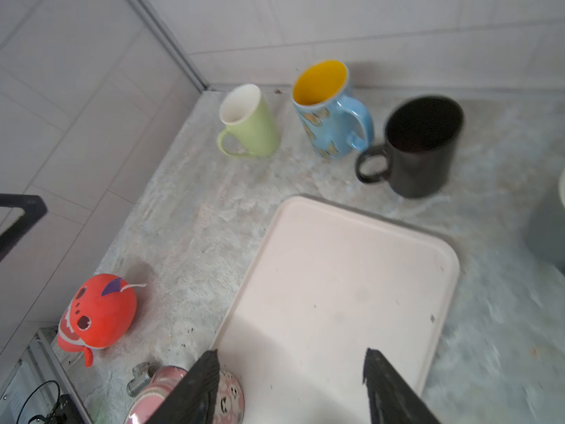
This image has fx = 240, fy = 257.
If someone accidentally deleted half the image and the handle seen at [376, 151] vanished, which half went, right or left?
(1) right
(2) left
Answer:
1
Measuring the gap starting at the gripper and ending at the handle, which direction would the ruler point, from the camera's view, right or left?
(1) left
(2) right
Answer:
2
If the gripper's lateral error is its position minus the mug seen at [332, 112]'s, with rightward positive in the camera view, is that error negative or positive?
(1) positive
(2) negative
Answer:
2
